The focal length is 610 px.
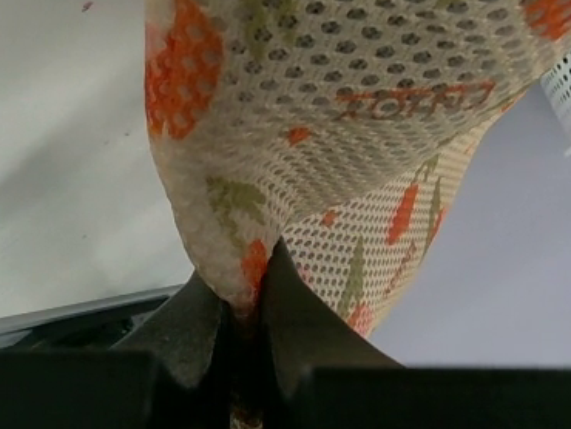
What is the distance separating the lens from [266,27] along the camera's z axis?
8.1 cm

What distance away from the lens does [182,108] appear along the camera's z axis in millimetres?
88

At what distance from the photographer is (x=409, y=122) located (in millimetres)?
109

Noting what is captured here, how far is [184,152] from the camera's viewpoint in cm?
9.4

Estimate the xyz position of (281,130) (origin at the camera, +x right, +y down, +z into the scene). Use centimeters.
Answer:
(-0.1, -1.4, 9.9)

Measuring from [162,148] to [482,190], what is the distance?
67.7 centimetres

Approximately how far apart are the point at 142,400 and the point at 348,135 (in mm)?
81

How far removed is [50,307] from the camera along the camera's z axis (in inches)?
15.50

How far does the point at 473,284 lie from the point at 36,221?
1.905 feet

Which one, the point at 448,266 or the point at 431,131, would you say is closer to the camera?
the point at 431,131

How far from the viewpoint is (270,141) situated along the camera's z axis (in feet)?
0.328

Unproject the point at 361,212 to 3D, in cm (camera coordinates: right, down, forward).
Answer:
(2.1, -0.1, 17.1)

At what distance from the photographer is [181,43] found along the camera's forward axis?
0.081 meters

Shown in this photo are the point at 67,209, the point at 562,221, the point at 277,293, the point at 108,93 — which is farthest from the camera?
the point at 562,221

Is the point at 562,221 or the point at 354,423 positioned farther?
the point at 562,221

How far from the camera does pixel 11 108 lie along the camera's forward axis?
16.6 cm

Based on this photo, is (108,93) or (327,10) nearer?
(327,10)

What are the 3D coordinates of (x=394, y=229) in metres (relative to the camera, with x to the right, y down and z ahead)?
(0.033, 0.004, 0.191)

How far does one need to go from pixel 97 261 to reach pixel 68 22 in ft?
0.774

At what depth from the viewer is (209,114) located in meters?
0.090

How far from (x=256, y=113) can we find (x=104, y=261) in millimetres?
300

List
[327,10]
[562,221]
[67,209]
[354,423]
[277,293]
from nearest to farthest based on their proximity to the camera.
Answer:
1. [354,423]
2. [327,10]
3. [277,293]
4. [67,209]
5. [562,221]

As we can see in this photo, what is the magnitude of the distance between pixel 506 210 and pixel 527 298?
0.333ft
